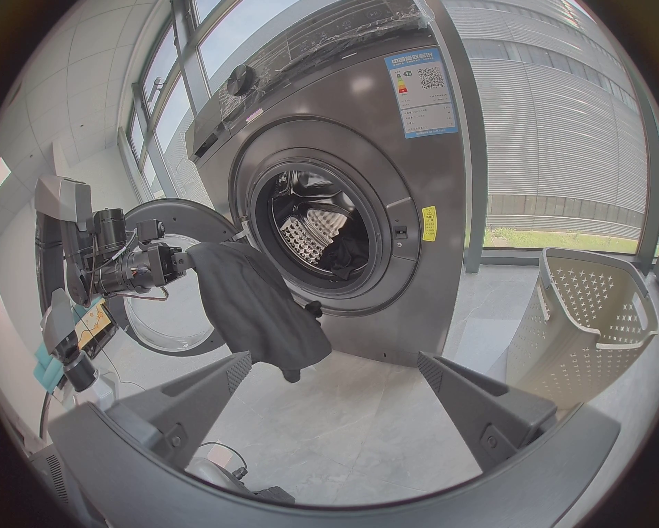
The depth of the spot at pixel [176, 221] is 33.0 cm.
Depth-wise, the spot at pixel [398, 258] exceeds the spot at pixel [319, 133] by 7.0 cm.
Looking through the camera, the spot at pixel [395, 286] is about 33.2 cm away.
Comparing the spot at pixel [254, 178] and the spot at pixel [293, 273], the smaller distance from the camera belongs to the spot at pixel [254, 178].
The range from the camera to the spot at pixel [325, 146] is 23.6 cm.
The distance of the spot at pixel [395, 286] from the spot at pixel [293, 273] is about 27.0 cm.
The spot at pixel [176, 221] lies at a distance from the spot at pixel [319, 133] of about 36.6 cm.
